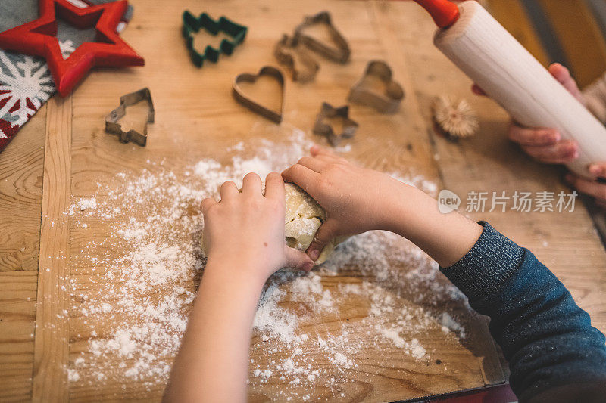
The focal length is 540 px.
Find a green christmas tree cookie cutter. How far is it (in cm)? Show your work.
Pixel: (213, 29)
Opposite edges: (182, 33), (243, 38)
Size in pixels = √((243 − 182)² + (38 − 33)²) = 61 px
Actual size ≈ 6.8 cm
Depth = focal length × actual size ÷ size in pixels = 540 × 6.8 ÷ 61 = 60.2 cm
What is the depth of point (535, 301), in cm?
46.8
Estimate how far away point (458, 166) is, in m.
0.601
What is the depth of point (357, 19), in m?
0.675
